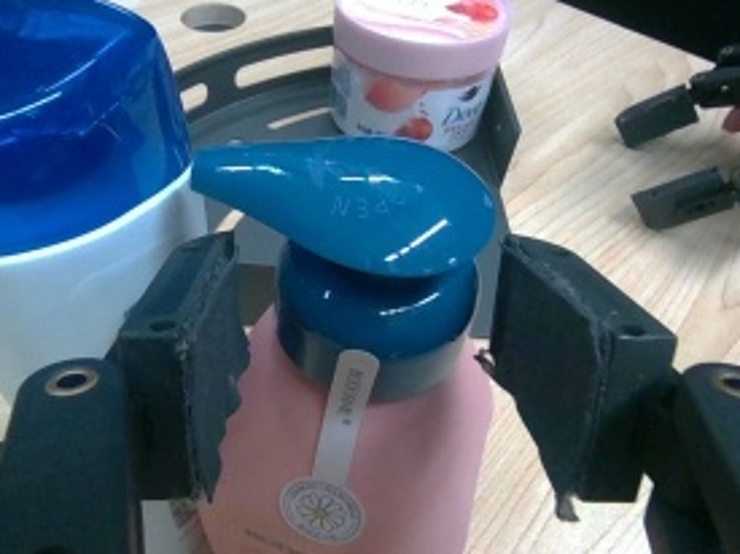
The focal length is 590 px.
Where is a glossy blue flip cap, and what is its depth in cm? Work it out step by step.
Pixel: (375, 200)
Edges: (235, 207), (493, 207)
Apparent span = 493 - 235 = 258 px
True span ≈ 3.9 cm
Distance from the camera = focal length · true span / apparent span = 590 · 3.9 / 258 = 8.9 cm
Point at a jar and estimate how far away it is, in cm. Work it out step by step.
Pixel: (421, 20)
Edges: (334, 42), (493, 70)
Apparent span = √((493 - 334)² + (70 - 42)²) = 161 px
True span ≈ 8.5 cm
Distance from the camera = focal length · true span / apparent span = 590 · 8.5 / 161 = 31.1 cm
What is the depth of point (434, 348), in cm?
9.7
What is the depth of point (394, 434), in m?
0.112
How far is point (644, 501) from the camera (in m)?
0.208
